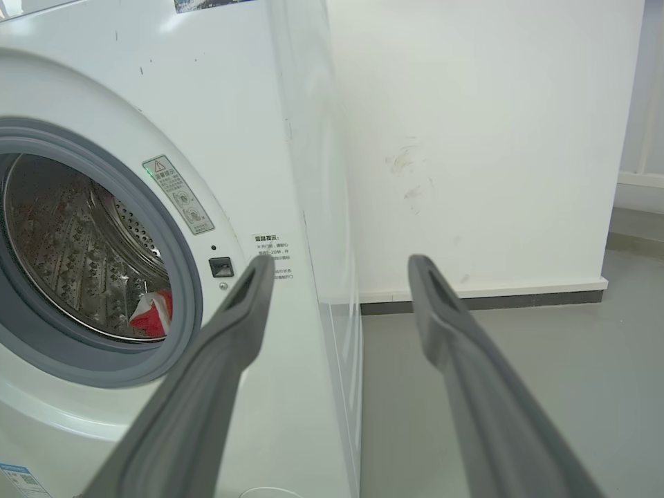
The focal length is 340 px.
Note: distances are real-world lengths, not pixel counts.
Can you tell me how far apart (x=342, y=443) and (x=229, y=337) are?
424mm

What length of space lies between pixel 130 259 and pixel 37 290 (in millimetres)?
226

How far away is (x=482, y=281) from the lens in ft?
3.24

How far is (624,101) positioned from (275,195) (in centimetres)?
91.4

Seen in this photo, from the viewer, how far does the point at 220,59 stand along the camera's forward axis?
10.28 inches

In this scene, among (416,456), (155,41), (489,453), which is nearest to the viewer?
(489,453)

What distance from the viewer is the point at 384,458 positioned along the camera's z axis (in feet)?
2.12

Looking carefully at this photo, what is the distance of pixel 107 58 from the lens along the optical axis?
0.883ft

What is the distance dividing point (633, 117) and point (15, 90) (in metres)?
1.68

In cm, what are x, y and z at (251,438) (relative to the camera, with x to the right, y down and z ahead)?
(-10.4, 24.6, 44.2)

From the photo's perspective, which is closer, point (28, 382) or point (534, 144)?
point (28, 382)

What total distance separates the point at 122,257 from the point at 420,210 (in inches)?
28.66

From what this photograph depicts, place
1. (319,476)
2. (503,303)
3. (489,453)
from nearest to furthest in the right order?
(489,453)
(319,476)
(503,303)

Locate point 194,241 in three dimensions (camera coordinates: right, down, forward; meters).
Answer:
(-0.141, -0.009, 0.353)

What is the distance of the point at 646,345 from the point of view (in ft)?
2.60

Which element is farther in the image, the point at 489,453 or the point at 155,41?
the point at 155,41

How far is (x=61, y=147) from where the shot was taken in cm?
32.2

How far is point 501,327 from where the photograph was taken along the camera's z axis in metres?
0.93

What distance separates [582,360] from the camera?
784mm

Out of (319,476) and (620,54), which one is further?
(620,54)

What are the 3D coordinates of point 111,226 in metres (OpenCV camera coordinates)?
(-0.475, -0.049, 0.733)

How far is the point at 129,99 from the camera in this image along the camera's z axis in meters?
0.28

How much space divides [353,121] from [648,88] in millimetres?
1125
